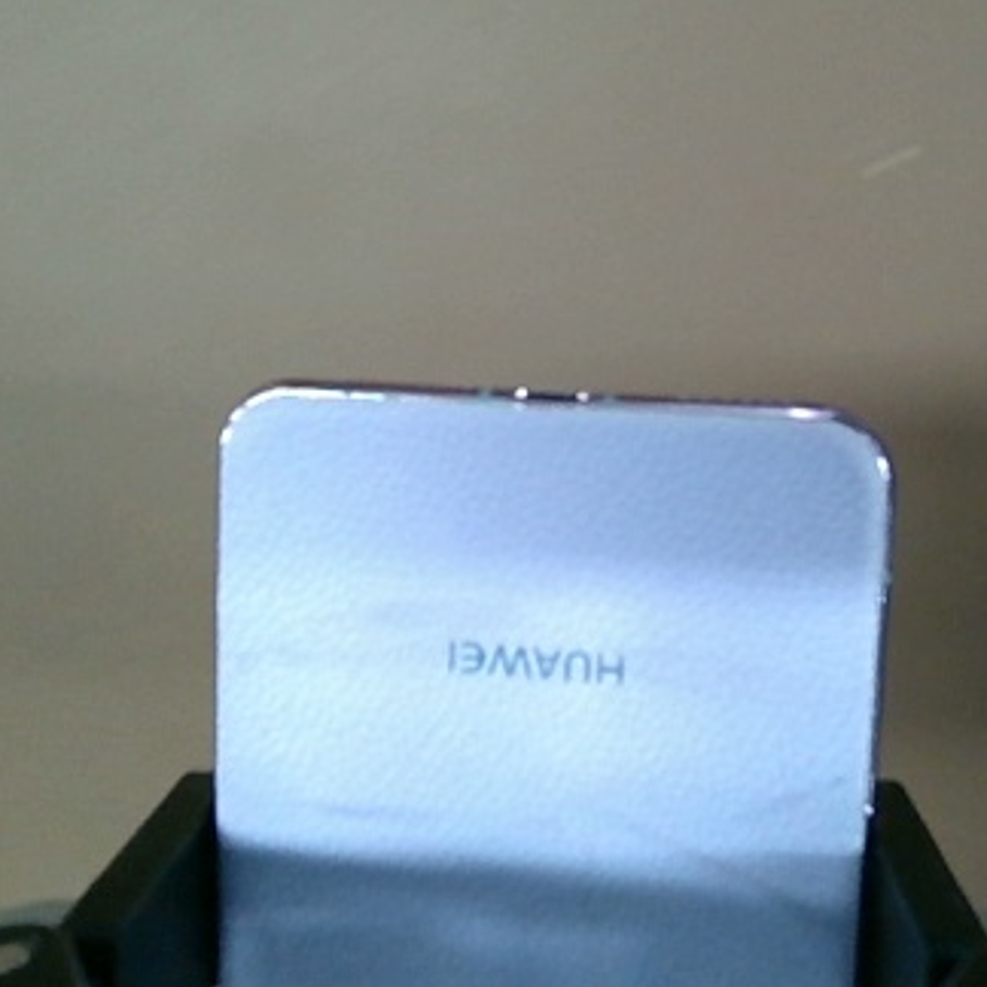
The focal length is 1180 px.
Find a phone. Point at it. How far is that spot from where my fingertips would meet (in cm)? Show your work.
Where the fingertips would meet: pixel (554, 820), depth: about 16.4 cm
Phone: pixel (552, 644), depth: about 13.1 cm
Ahead = object depth - fingertip depth = 13.1 - 16.4 = -3.3 cm
Right of the fingertips: about 0.2 cm
Down from the fingertips: about -3.2 cm
Total distance = sqrt(ahead^2 + right^2 + down^2) = sqrt((-3.3)^2 + 0.2^2 + (-3.2)^2) = 4.6 cm
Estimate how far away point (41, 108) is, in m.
0.355
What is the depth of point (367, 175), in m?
0.354
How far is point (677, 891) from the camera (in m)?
0.131
